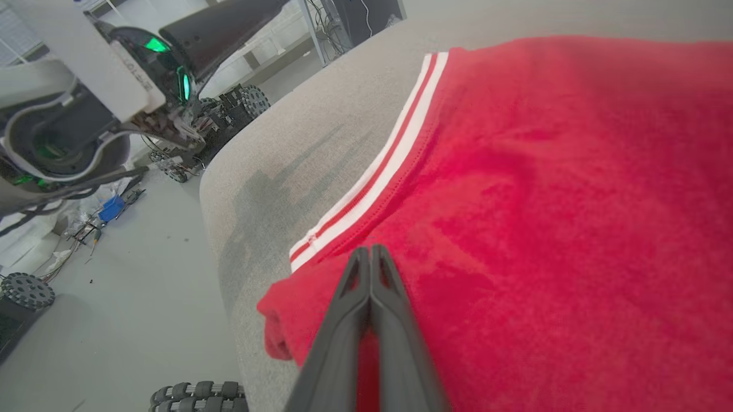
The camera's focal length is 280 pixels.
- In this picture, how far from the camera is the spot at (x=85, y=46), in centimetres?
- Somewhere near 12.7 centimetres.
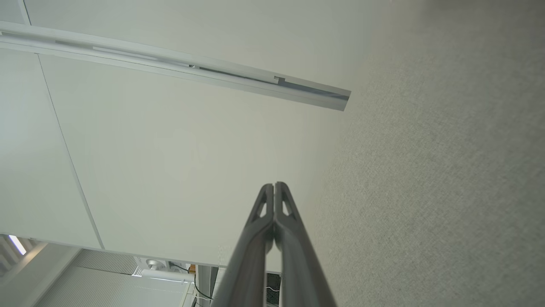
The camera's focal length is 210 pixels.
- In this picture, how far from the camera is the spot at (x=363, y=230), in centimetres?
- Somewhere near 25.2 centimetres.
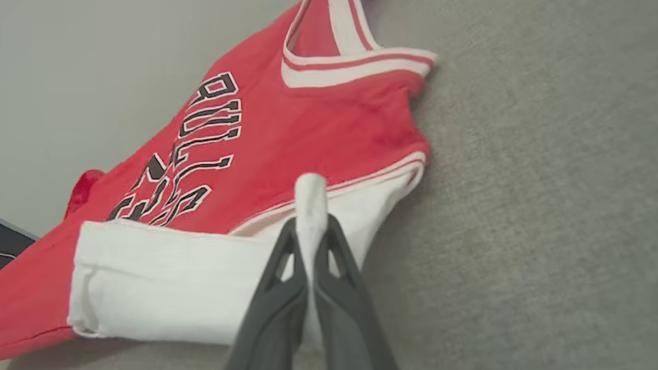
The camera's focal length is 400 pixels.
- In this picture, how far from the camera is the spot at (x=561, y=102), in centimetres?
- Somewhere near 13.9 centimetres.
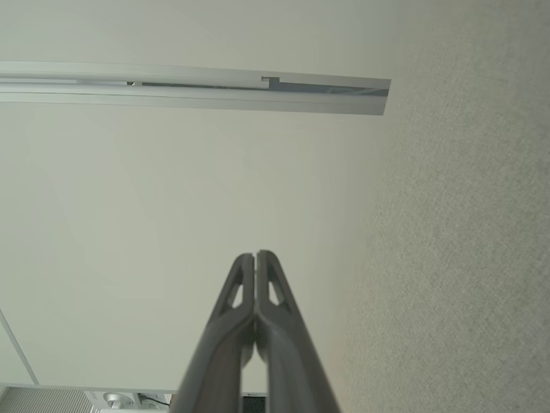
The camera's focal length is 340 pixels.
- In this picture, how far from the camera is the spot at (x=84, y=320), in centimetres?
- Somewhere near 97.4 centimetres.
